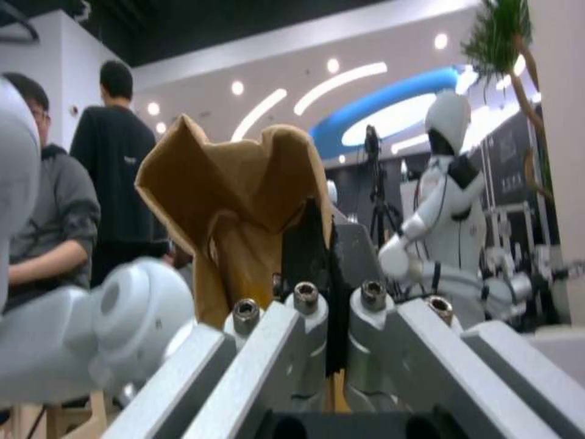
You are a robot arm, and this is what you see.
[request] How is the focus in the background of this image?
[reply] Soft and slightly blurry
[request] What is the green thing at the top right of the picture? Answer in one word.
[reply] Plant
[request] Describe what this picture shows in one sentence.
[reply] A robot gripper is at an open brown paper bag in an indoor space, with a white humanoid robot on the right and two people on the left in the background.
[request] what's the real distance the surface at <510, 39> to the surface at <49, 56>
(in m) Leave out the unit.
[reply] 5.13
